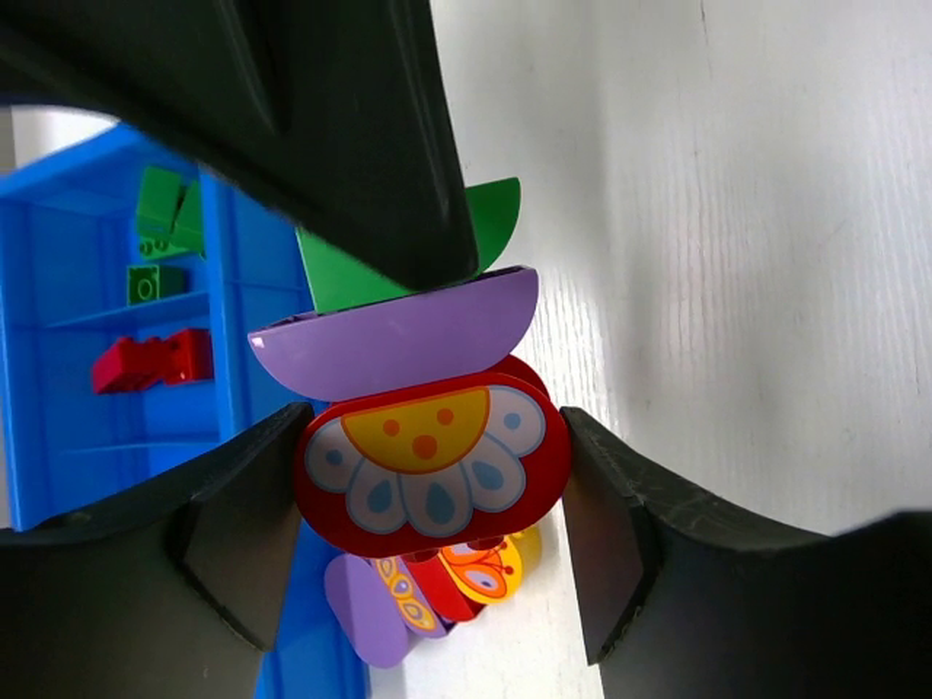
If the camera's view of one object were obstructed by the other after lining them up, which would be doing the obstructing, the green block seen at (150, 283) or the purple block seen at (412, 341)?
the purple block

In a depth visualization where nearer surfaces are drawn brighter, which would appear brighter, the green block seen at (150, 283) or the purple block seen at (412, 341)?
the purple block

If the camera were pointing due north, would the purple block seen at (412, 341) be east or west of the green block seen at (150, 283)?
east

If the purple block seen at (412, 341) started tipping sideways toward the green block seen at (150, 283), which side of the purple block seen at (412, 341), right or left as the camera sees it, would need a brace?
left

